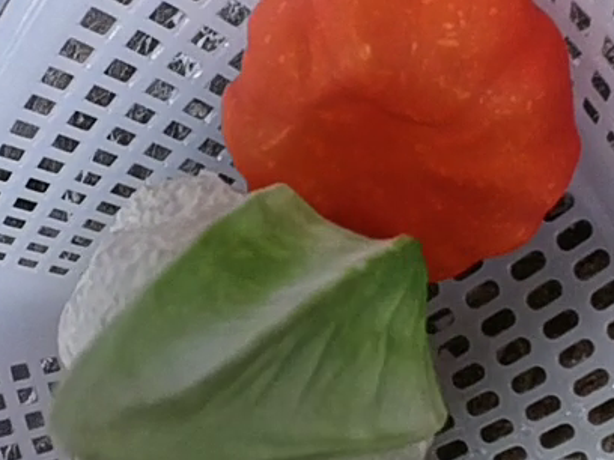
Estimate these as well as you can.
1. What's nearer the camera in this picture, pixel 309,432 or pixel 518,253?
pixel 309,432
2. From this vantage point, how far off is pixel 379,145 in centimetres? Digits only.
10.0
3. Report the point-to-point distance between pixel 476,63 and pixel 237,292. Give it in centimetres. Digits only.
5.8
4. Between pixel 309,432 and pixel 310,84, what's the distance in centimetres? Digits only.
6.4
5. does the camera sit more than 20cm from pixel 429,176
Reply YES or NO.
NO.
